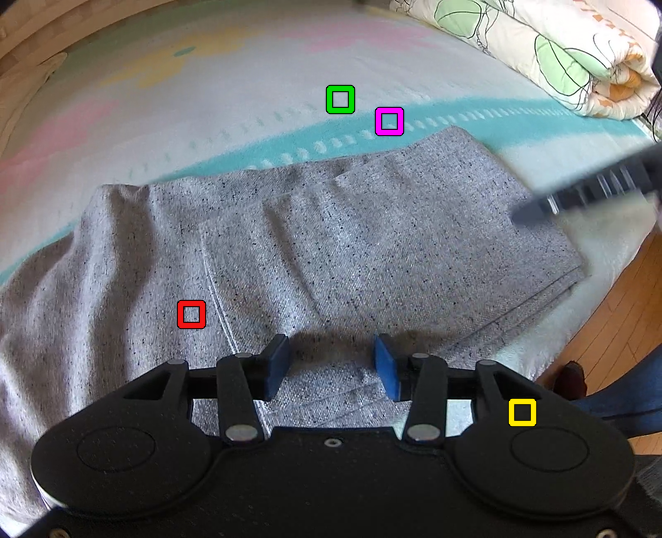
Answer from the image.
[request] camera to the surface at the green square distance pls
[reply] 34.6 centimetres
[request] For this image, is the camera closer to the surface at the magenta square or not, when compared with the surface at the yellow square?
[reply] no
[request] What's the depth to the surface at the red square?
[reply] 17.0 centimetres
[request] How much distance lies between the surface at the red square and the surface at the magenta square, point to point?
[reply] 28.6 centimetres
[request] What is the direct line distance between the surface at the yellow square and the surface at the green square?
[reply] 38.0 centimetres
